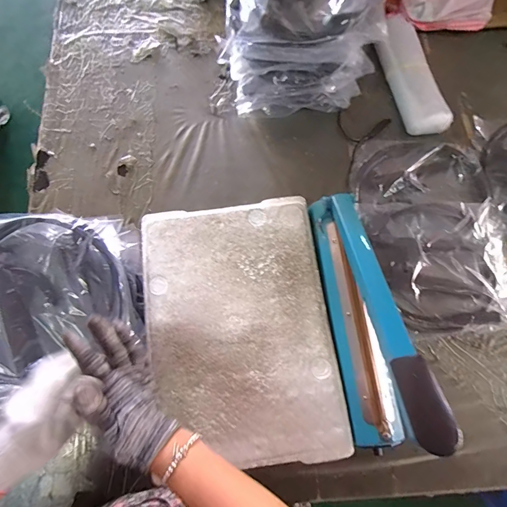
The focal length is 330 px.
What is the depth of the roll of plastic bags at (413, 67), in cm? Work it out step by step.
Edges: (386, 16), (438, 134)
Actual span: about 26.4 cm
Span in pixels = sqrt((438 - 386)^2 + (134 - 16)^2) = 129 px
Distance = focal length * actual span / span in pixels = 330 * 26.4 / 129 = 67.5 cm
